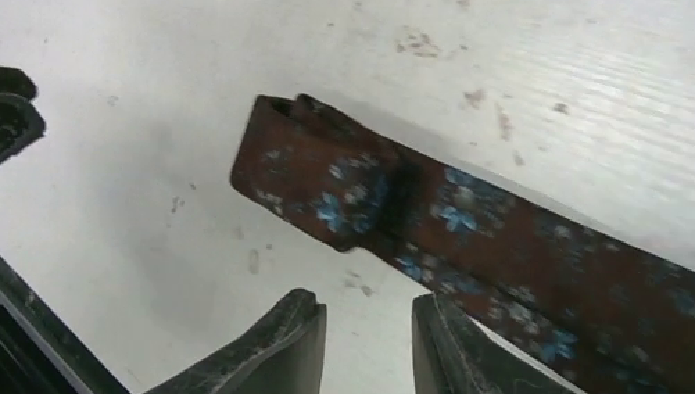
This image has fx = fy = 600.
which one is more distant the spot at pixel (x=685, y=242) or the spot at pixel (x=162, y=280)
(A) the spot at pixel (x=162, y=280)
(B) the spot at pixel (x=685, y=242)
A
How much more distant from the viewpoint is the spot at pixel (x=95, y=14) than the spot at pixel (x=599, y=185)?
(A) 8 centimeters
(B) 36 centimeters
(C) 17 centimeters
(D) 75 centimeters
C
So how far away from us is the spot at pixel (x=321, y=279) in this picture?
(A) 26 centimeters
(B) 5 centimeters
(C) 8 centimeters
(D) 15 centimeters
A
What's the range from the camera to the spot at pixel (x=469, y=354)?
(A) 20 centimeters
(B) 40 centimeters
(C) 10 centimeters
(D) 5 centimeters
C
